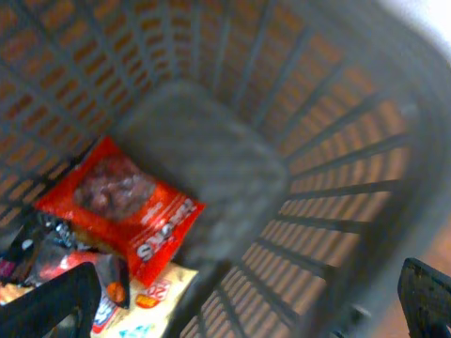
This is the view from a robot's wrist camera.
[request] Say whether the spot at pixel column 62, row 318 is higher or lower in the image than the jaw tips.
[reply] Lower
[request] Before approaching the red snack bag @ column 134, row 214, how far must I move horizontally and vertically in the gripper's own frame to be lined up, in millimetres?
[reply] Left: 134 millimetres, down: 127 millimetres
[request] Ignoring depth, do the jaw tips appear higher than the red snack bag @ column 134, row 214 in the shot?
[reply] No
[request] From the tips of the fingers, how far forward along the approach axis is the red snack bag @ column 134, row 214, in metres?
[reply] 0.219 metres
